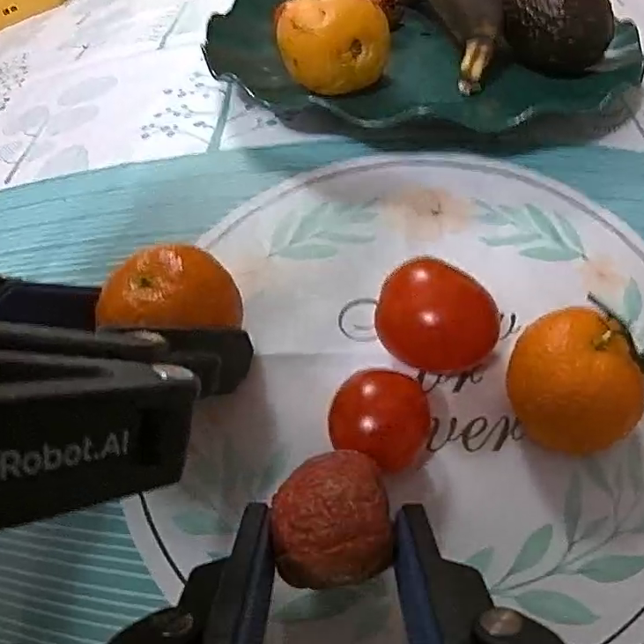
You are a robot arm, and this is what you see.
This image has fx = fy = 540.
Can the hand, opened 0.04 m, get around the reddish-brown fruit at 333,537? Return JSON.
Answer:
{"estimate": true}
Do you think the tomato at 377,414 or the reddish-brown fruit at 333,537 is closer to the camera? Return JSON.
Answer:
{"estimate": "reddish-brown fruit"}
